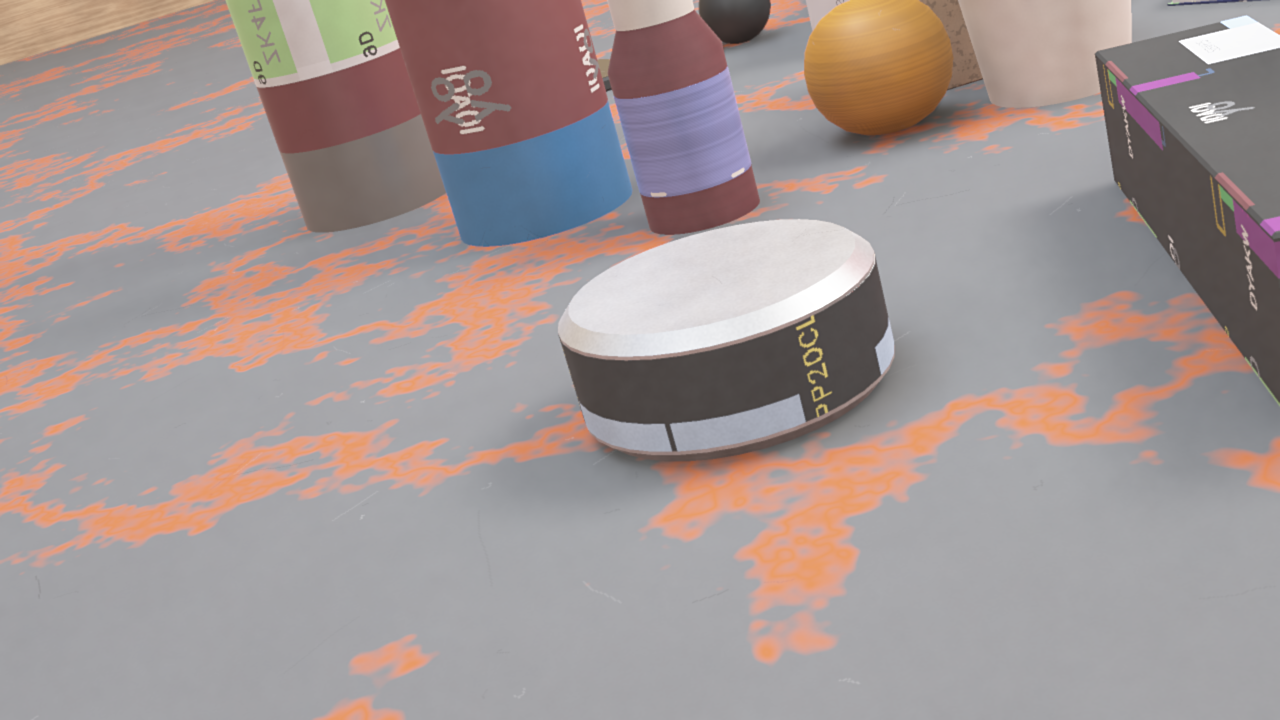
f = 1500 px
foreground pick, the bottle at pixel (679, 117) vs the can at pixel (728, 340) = The can
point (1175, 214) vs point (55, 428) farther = Point (55, 428)
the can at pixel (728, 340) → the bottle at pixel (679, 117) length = 204 millimetres
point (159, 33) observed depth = 2272 millimetres
